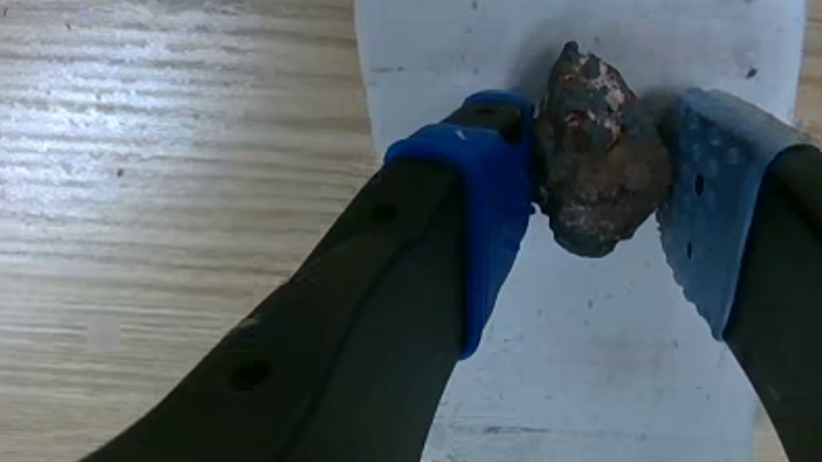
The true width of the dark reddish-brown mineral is 2.0 centimetres.
